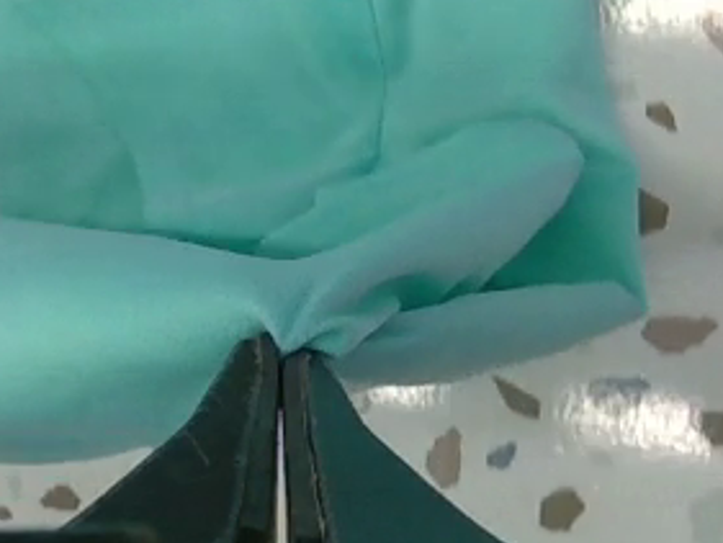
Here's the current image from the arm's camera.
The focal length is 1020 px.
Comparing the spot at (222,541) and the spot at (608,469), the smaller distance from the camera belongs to the spot at (222,541).
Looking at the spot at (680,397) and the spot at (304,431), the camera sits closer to the spot at (304,431).
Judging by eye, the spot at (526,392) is 325 mm from the camera.
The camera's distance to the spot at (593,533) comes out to 323 mm.
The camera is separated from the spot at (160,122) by 350 mm.
